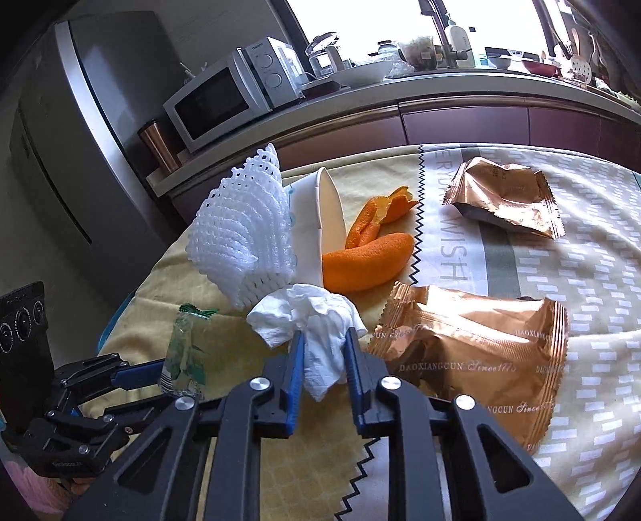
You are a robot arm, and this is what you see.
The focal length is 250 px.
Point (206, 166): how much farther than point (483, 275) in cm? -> 43.3 cm.
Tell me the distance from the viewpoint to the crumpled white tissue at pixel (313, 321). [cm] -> 11.7 cm.
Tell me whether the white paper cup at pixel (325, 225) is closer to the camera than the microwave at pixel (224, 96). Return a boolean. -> True
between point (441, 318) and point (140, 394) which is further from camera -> Point (140, 394).
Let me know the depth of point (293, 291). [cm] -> 13.5 cm.
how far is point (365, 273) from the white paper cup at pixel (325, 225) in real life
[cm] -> 4.0 cm.
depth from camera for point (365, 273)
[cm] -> 14.5 cm.
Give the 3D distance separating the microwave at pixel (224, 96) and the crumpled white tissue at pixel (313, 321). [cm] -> 78.8 cm.
